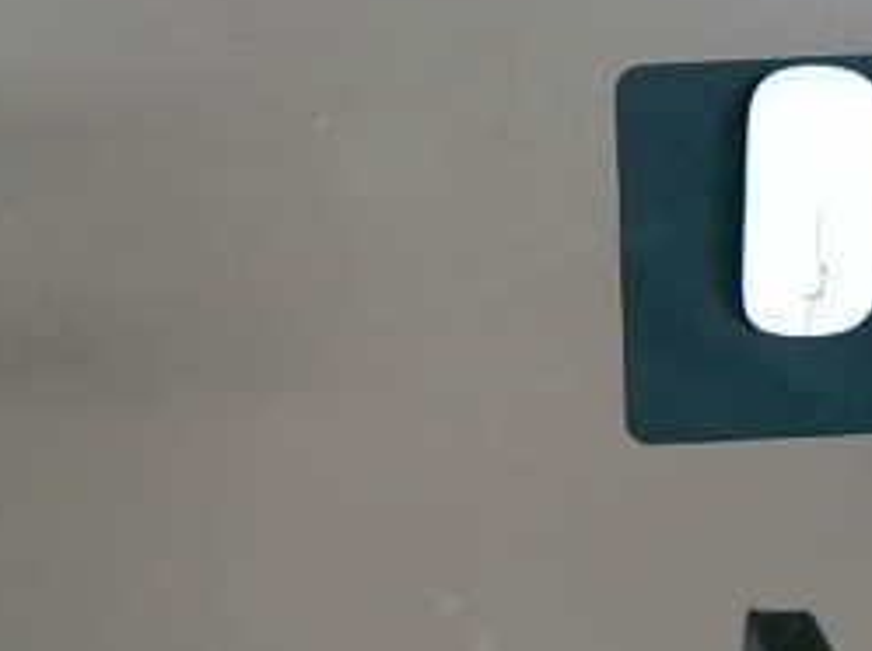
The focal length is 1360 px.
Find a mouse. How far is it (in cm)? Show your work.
Location: (817, 138)
Endpoints: (810, 338), (822, 69)
Size in the image = sqrt((822 - 810)^2 + (338 - 69)^2) = 269 px
True size ≈ 11.2 cm
Depth = focal length * true size / size in the image = 1360 * 11.2 / 269 = 56.6 cm
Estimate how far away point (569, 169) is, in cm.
56.5
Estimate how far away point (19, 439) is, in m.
0.580
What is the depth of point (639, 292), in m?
0.572
